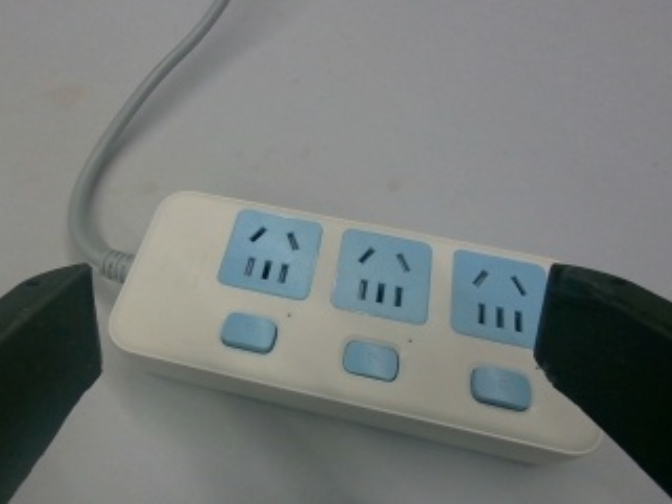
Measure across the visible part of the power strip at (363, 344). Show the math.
Actual size: about 7.2 cm
Edge pixels: (346, 417), (391, 229)
Apparent size = sqrt((391 - 346)^2 + (417 - 229)^2) = 193 px
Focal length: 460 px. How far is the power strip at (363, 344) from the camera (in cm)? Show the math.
Distance from the camera = focal length * actual size / apparent size = 460 * 7.2 / 193 = 17.2 cm
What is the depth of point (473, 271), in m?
0.169
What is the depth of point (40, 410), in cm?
7.3
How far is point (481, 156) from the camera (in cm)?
23.8
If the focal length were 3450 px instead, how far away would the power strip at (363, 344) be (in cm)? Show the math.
Distance from the camera = focal length * actual size / apparent size = 3450 * 7.2 / 193 = 128.7 cm
